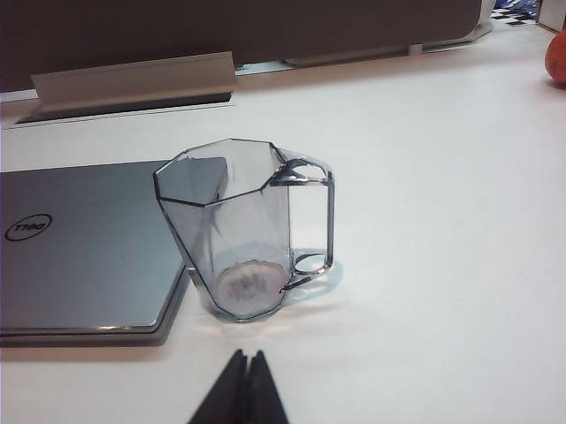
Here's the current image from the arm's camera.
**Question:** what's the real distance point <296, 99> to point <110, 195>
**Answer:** approximately 32.9 cm

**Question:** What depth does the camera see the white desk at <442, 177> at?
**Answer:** approximately 39.2 cm

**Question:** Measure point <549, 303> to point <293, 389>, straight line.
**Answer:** approximately 17.2 cm

